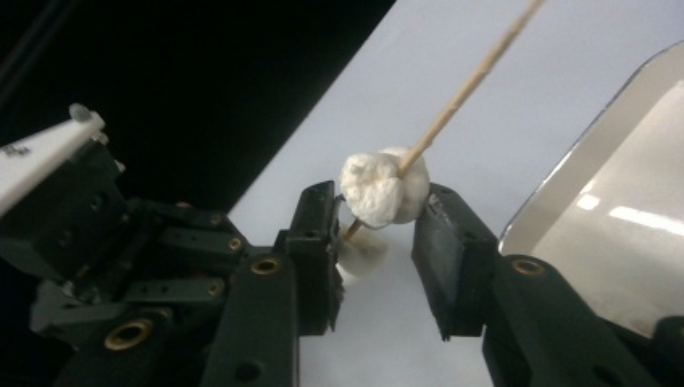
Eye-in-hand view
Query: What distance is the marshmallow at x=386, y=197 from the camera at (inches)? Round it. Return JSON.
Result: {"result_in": 3}
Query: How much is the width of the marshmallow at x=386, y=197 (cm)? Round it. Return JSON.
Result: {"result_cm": 2}
